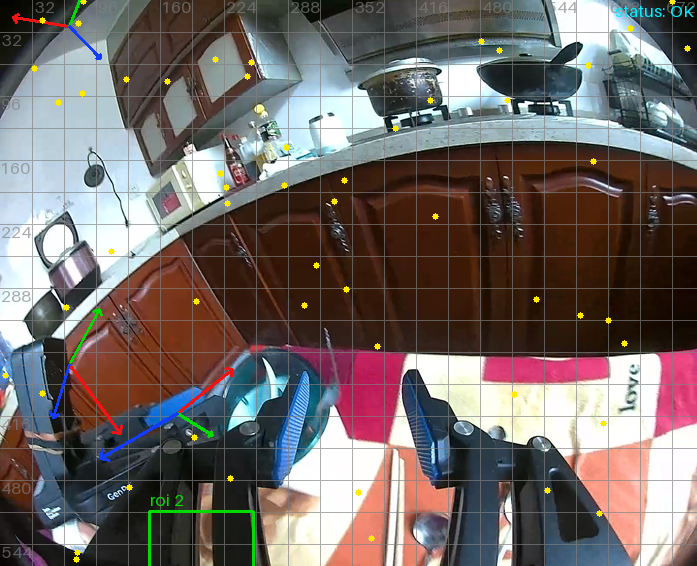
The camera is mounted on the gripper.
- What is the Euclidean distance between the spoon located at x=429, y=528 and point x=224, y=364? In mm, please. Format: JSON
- {"estimate_mm": 1288}
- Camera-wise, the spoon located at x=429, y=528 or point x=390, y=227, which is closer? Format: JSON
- {"estimate": "spoon located at x=429, y=528"}
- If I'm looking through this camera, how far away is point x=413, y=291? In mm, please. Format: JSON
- {"estimate_mm": 743}
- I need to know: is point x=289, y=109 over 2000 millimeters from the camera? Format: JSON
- {"estimate": false}
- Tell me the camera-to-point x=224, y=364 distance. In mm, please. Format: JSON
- {"estimate_mm": 1247}
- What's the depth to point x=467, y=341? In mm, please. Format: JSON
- {"estimate_mm": 781}
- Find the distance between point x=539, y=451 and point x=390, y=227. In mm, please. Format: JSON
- {"estimate_mm": 636}
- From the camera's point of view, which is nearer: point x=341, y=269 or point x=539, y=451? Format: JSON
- {"estimate": "point x=539, y=451"}
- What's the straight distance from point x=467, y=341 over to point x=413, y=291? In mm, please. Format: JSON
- {"estimate_mm": 244}
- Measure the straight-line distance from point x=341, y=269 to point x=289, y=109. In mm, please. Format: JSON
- {"estimate_mm": 913}
